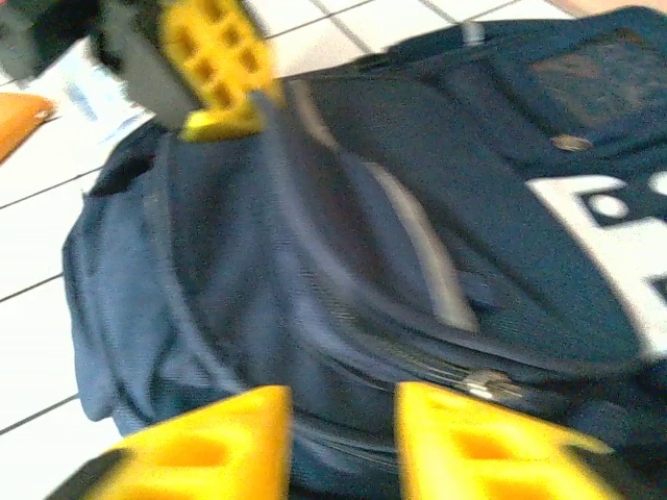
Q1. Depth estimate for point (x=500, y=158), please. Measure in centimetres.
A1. 23.9 cm.

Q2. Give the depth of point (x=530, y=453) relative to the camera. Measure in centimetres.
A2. 6.2 cm.

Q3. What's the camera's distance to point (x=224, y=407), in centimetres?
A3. 7.8 cm.

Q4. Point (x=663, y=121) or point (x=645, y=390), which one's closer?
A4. Point (x=645, y=390).

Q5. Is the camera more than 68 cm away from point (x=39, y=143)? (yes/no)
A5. No.

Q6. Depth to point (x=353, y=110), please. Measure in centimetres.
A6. 26.1 cm.

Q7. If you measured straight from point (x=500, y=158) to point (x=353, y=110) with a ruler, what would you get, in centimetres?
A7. 9.4 cm.

